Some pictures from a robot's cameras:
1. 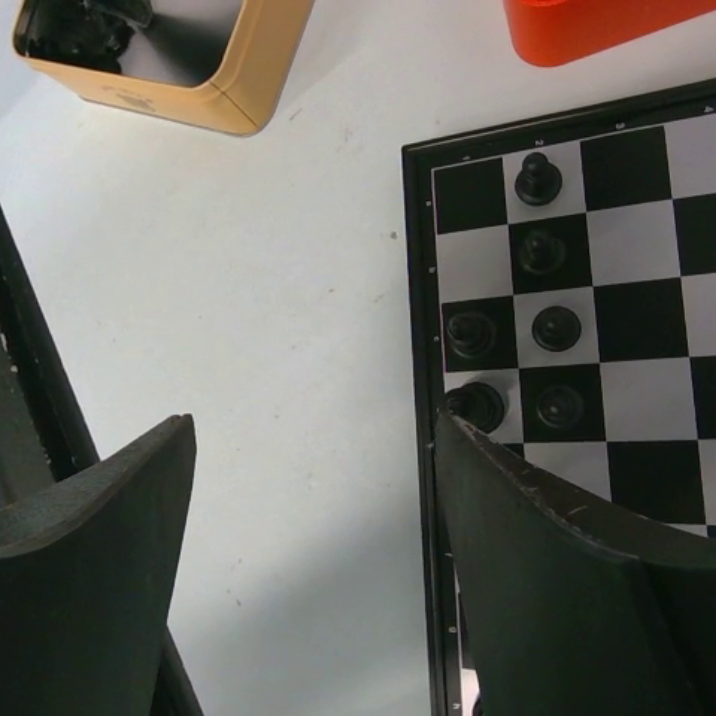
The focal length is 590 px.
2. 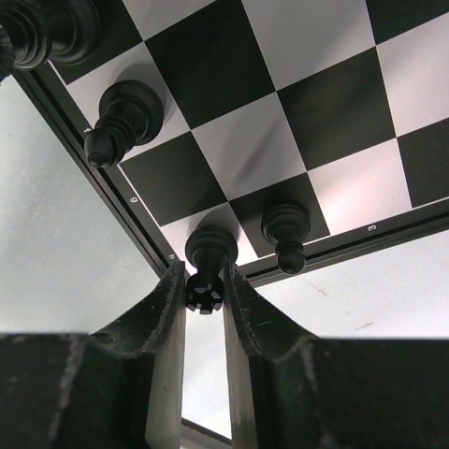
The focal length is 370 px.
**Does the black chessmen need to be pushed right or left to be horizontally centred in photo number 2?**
right

